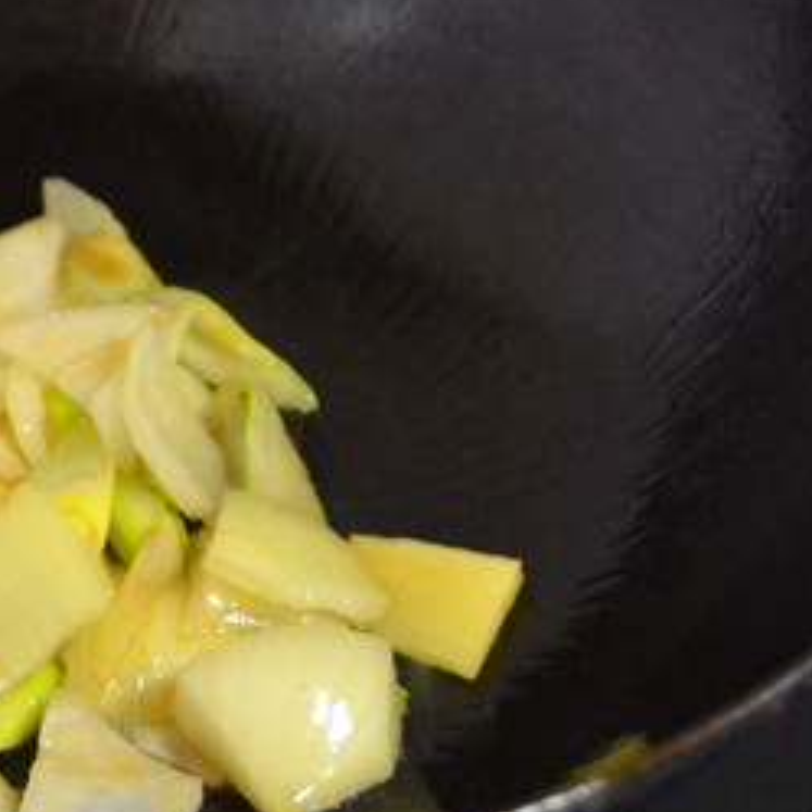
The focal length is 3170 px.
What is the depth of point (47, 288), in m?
0.543
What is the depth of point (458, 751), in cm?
47.3
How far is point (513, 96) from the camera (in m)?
0.553
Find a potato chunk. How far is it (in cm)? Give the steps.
Pixel: (295, 715)
Opposite edges: (174, 709), (399, 722)
Span in pixels = √((399 − 174)² + (722 − 709)²) = 225 px
Physical span ≈ 3.3 cm
Depth = focal length × physical span / span in pixels = 3170 × 3.3 / 225 = 46.5 cm
